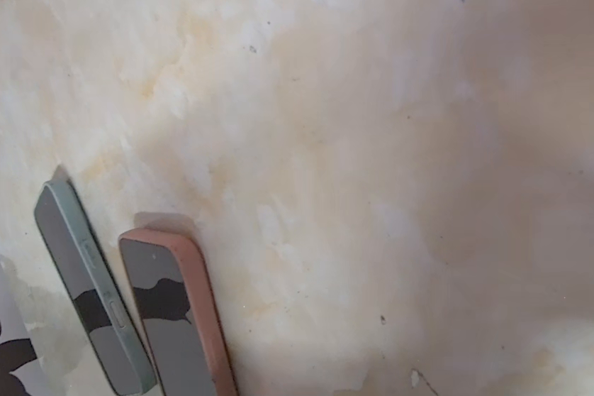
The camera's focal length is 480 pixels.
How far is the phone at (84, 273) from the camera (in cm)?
30.7
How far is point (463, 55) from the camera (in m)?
0.120
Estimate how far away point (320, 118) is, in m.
0.158
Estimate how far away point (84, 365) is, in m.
0.432
